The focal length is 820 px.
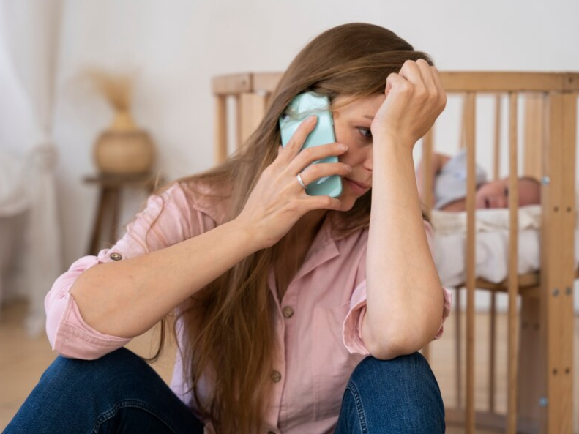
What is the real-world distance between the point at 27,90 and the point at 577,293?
2298mm

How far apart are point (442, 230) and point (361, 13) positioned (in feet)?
5.55

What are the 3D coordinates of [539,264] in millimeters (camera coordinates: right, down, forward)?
(531, 101, 1741)

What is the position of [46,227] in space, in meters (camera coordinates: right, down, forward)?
(-0.92, 0.04, 3.11)

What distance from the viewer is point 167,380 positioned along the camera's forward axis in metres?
2.24

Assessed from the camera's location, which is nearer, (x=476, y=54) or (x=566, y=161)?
(x=566, y=161)

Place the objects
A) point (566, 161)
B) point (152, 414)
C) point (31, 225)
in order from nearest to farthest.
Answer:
point (152, 414) < point (566, 161) < point (31, 225)

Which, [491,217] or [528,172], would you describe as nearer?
[491,217]

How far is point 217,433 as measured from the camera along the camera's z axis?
4.22 ft

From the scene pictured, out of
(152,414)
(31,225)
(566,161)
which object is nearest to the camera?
(152,414)

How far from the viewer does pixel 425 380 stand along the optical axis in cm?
107

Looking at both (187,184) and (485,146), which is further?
(485,146)

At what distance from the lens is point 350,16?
3.28 m

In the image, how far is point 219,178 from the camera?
1307 millimetres

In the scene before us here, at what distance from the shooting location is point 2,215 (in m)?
3.22

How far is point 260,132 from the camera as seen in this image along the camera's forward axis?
1244mm

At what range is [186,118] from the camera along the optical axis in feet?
11.7

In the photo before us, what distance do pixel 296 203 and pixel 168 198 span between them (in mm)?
244

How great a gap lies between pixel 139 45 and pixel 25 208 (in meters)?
0.85

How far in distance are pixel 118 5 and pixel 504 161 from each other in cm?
175

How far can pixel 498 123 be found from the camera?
229 cm

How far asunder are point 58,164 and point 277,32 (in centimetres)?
115

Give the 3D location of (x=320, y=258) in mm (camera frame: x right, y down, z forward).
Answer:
(48, 66, 1293)
